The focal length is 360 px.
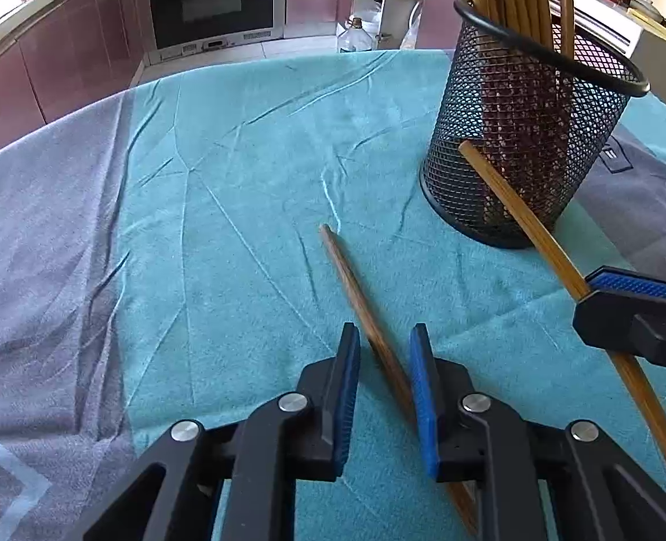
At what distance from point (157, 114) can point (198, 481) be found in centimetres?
22.0

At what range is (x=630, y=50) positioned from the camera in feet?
1.26

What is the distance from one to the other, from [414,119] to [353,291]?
0.14 metres

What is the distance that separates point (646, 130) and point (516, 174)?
303mm

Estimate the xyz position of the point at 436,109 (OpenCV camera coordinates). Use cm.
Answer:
(6.9, -11.1, 22.0)

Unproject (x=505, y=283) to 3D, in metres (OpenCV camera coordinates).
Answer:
(0.077, 0.007, 0.147)

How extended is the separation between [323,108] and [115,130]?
14.5 cm

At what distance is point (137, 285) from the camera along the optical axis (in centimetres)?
14.2

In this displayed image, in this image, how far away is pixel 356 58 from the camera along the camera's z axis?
0.25 metres

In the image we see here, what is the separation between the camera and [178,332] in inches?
5.19

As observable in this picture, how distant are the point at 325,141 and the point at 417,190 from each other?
0.06m

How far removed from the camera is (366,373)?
0.413 feet

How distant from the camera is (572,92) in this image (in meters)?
0.09

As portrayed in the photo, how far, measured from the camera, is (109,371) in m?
0.12

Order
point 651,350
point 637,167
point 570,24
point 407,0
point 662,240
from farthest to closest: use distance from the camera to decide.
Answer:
point 407,0
point 637,167
point 662,240
point 570,24
point 651,350

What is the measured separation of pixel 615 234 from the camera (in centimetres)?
16.6

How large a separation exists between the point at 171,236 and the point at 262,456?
122 mm

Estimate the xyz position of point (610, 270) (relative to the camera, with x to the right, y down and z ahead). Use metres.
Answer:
(0.083, 0.001, 0.085)

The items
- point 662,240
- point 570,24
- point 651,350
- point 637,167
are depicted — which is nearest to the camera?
point 651,350

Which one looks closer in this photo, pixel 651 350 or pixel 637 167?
pixel 651 350

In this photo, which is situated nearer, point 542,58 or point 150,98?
point 542,58

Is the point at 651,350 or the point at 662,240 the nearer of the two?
the point at 651,350

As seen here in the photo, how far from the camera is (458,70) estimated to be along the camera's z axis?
123 millimetres
